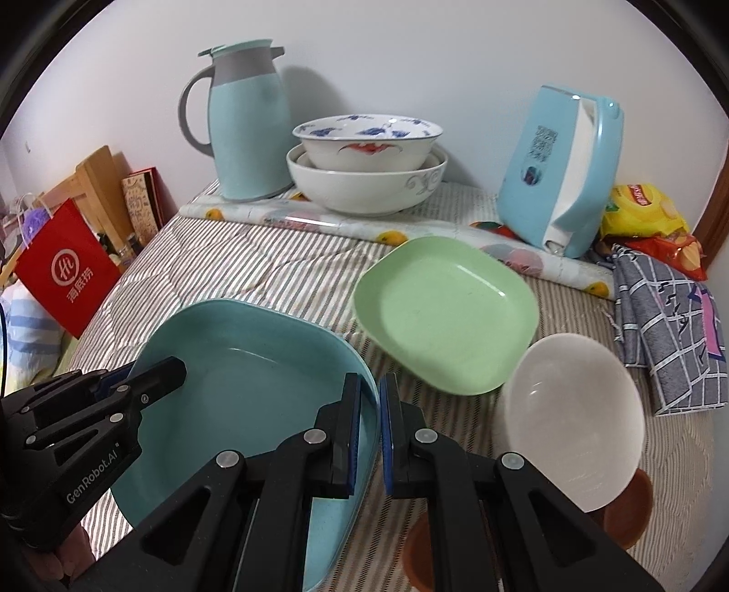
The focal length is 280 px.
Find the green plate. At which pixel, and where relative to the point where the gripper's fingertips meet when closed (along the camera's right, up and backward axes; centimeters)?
[447, 310], offset (6.8, 3.6, -11.8)

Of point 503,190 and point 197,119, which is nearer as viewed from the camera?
point 503,190

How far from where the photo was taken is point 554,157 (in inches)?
8.44

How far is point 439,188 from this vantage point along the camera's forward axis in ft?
1.251

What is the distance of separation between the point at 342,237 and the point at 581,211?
0.832 feet

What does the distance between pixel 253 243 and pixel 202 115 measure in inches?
14.35

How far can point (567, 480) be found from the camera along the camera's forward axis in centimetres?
14.8

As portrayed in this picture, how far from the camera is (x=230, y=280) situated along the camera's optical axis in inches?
10.66

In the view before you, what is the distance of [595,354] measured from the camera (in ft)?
0.505

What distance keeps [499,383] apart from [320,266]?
0.199 meters

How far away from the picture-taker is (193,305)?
140mm

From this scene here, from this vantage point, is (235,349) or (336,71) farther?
(336,71)

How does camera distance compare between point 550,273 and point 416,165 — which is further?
point 416,165

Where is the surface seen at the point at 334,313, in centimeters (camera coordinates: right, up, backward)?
(-3.2, -0.3, -24.5)

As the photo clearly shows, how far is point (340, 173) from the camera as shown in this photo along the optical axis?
0.784ft

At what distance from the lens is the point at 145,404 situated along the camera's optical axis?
0.103 m

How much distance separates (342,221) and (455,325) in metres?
0.161

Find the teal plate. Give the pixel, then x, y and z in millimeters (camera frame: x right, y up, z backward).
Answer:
(255, 364), at (-66, -31, -149)

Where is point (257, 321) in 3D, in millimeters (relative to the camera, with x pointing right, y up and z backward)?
(-62, -6, -145)
